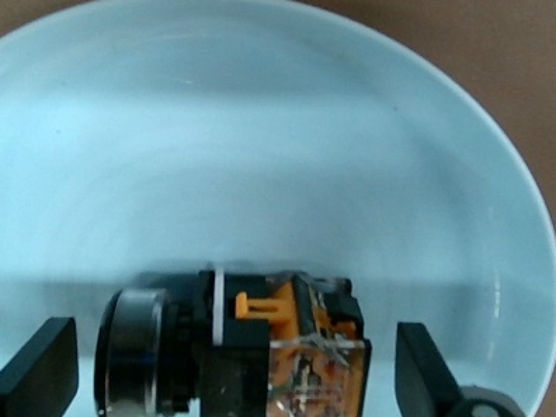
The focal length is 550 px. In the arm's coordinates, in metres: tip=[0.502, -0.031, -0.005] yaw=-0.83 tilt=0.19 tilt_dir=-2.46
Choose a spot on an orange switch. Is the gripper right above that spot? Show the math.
Orange switch: at (246, 360)
Going straight down, the gripper lands at: (241, 334)
Error right in the image ~ 0.004 m
Error up in the image ~ 0.016 m (measured in the arm's xy plane; from this camera angle, the point appears below the landing spot)
Image right, in the arm's axes = (cos(yaw), sin(yaw)) = (cos(-0.83), sin(-0.83)) = (0.675, -0.738)
Image up, in the arm's axes = (-sin(yaw), cos(yaw)) = (0.738, 0.675)
Move = error right * image right + error up * image up = 0.004 * (0.675, -0.738) + 0.016 * (0.738, 0.675) = (0.015, 0.008) m
New position = tip + move = (0.502, -0.031) + (0.015, 0.008) = (0.517, -0.023) m
Distance to move = sqrt(0.015**2 + 0.008**2) = 0.017 m
Lined up (within 0.02 m)? 0.017 < 0.02, so yes
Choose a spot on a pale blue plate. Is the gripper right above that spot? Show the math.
Pale blue plate: at (204, 149)
Going straight down, the gripper lands at: (241, 334)
Error right in the image ~ -0.008 m
Error up in the image ~ 0.059 m
Image right, in the arm's axes = (cos(yaw), sin(yaw)) = (cos(-0.83), sin(-0.83)) = (0.675, -0.738)
Image up, in the arm's axes = (-sin(yaw), cos(yaw)) = (0.738, 0.675)
Move = error right * image right + error up * image up = -0.008 * (0.675, -0.738) + 0.059 * (0.738, 0.675) = (0.038, 0.046) m
New position = tip + move = (0.502, -0.031) + (0.038, 0.046) = (0.540, 0.015) m
Distance to move = sqrt(0.038**2 + 0.046**2) = 0.060 m
Lined up (within 0.02 m)? 0.060 >= 0.02, so no
